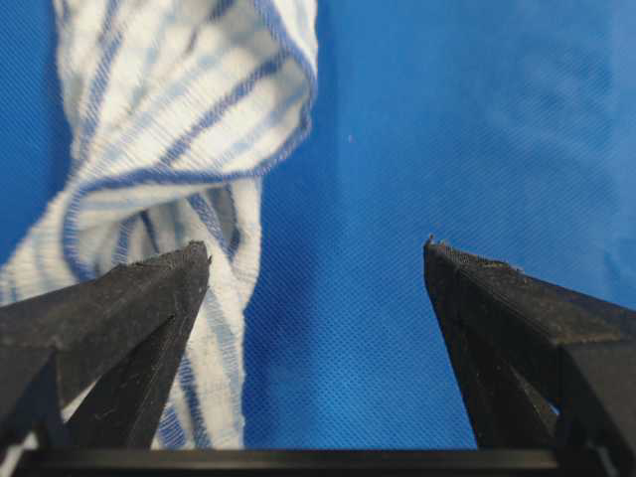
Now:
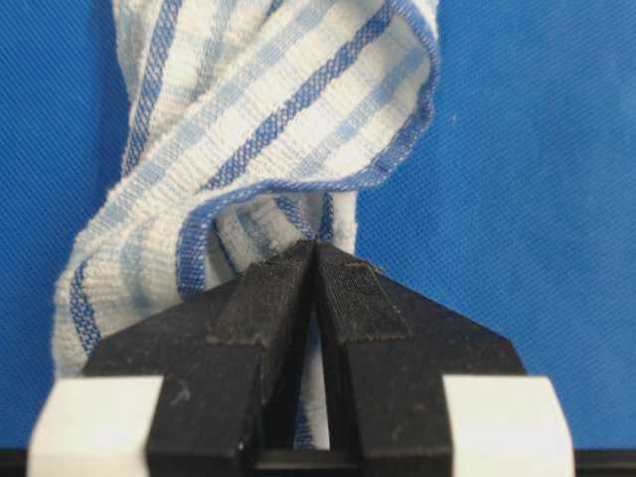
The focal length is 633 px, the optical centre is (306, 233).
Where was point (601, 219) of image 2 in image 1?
[480, 211]
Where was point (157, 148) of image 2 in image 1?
[93, 171]
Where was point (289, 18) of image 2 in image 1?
[194, 63]
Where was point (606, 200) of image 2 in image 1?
[482, 195]
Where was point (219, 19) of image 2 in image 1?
[142, 69]
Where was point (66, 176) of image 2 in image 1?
[24, 209]
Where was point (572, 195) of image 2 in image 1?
[454, 193]
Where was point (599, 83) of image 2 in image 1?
[468, 101]
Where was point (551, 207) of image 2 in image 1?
[436, 204]
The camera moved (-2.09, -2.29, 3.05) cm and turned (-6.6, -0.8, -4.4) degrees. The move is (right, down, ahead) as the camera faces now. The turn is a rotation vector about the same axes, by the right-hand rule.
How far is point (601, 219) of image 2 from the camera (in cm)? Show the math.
In image 1: (480, 211)
Lens distortion: small
Corrected for the turn = (480, 211) rotated by (6.6, 0.8, 4.4) degrees = (495, 151)
Shift in x = 495 - 601 = -106 px
Pixels from centre = 495 - 306 = 189 px
Depth = (focal length · move right - pixels from centre · move ahead) / shift = (633 · (-2.09) - 189 · 3.05) / (-106) = (-1322.97 - 576.45) / (-106) = -1899.42 / (-106) = 17.9 cm
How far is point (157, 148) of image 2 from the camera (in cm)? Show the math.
In image 1: (93, 171)
Lens distortion: small
Corrected for the turn = (93, 171) rotated by (6.6, 0.8, 4.4) degrees = (107, 81)
Shift in y = 81 - 148 = -67 px
Pixels from centre = 81 - 233 = -152 px
Depth = (focal length · move down - pixels from centre · move ahead) / shift = (633 · (-2.29) - (-152) · 3.05) / (-67) = (-1449.57 - (-463.6)) / (-67) = -985.97 / (-67) = 14.7 cm
